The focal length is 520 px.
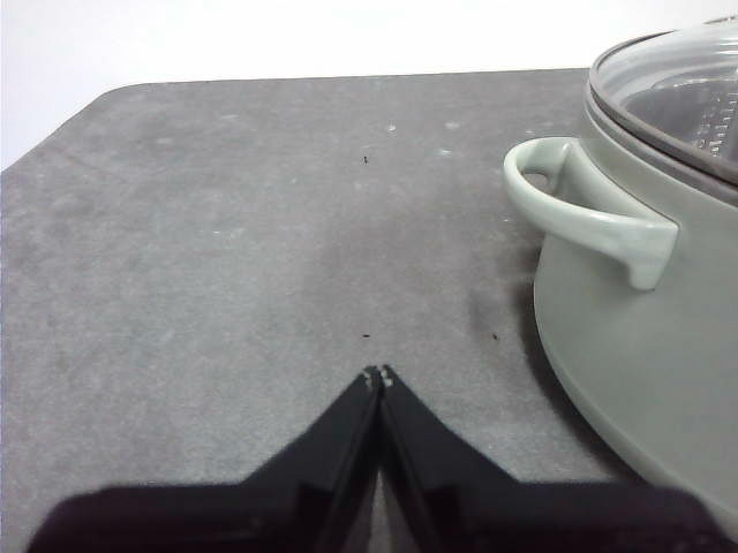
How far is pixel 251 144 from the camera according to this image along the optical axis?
1.796ft

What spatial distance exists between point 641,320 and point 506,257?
0.615 feet

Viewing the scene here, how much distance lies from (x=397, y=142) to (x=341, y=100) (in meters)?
0.155

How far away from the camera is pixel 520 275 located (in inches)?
13.74

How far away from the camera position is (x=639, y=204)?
0.169 m

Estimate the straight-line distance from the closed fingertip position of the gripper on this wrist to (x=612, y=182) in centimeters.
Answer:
11.2

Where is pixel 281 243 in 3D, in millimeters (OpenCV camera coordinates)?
(-71, -25, 390)

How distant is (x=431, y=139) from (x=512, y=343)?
31.0cm

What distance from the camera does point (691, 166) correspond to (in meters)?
0.154

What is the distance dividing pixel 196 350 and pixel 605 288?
21.8cm

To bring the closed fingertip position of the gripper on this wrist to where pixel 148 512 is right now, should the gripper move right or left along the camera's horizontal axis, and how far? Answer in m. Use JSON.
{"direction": "left", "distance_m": 0.023}

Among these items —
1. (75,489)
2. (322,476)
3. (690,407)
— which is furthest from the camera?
(75,489)

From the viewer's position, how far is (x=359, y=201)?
1.452ft

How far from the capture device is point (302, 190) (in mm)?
459

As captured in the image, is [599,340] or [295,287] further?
[295,287]

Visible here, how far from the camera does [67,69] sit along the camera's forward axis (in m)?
0.729

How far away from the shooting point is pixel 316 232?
40.2 cm

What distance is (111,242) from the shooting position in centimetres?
39.5

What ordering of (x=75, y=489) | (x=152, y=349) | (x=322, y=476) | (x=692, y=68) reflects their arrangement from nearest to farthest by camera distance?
(x=322, y=476), (x=75, y=489), (x=692, y=68), (x=152, y=349)

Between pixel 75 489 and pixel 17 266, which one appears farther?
pixel 17 266

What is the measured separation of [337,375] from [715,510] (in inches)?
6.82

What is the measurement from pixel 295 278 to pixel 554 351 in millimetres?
180

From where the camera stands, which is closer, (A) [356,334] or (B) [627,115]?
(B) [627,115]

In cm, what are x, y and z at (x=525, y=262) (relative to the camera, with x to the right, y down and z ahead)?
(10.2, -1.1, 36.1)

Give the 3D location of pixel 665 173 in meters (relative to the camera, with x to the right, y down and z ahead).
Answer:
(0.088, -0.032, 0.160)

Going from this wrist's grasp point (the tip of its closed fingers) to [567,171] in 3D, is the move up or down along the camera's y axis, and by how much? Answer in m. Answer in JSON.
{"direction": "up", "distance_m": 0.069}

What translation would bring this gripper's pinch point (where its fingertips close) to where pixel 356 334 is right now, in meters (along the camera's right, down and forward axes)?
(-0.012, 0.007, 0.175)
